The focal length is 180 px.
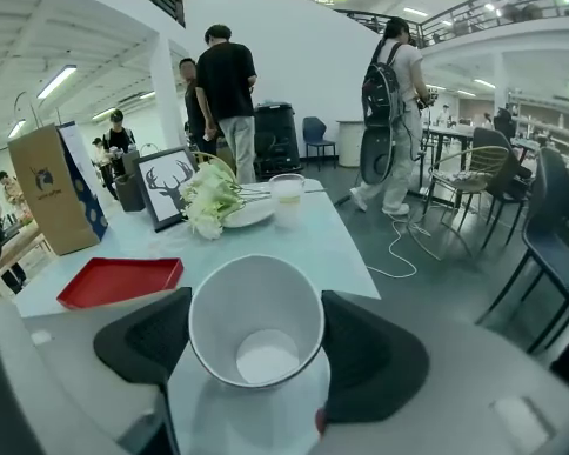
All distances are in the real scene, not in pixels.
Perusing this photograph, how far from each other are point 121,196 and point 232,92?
4.086ft

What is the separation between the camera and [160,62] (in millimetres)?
1452

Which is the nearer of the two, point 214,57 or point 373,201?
point 214,57

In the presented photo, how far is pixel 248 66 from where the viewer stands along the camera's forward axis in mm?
1063

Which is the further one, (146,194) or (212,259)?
(146,194)

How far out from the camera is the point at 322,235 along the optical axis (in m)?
0.268

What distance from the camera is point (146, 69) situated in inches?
83.25

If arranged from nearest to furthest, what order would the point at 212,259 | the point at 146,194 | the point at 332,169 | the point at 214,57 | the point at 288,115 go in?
the point at 212,259, the point at 146,194, the point at 214,57, the point at 288,115, the point at 332,169

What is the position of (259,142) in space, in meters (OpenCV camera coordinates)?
(-0.307, -1.085, 2.107)

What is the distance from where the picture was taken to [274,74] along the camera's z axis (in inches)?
83.56

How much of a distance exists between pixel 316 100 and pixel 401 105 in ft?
5.979

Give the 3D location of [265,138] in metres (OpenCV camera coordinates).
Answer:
(-0.230, -1.144, 2.098)

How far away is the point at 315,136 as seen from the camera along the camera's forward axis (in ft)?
8.520

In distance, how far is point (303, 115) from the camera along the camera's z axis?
2.480 meters

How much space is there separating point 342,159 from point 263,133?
136.1 centimetres

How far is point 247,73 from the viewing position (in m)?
1.094

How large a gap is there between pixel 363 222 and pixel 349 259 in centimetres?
138.1
